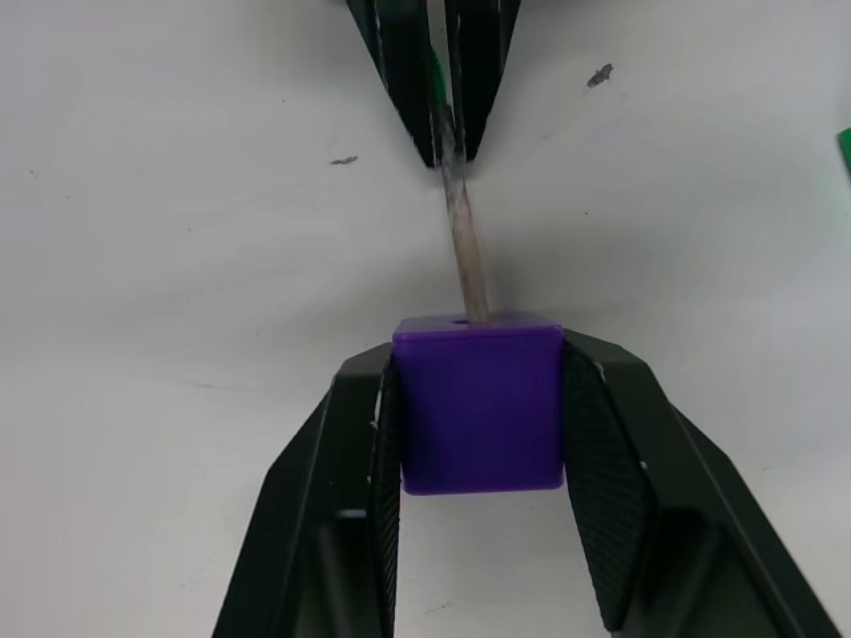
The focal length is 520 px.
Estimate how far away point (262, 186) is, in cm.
11.6
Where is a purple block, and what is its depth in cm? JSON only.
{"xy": [480, 384], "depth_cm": 8.6}
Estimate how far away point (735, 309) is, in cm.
11.5
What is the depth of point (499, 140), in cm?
11.6
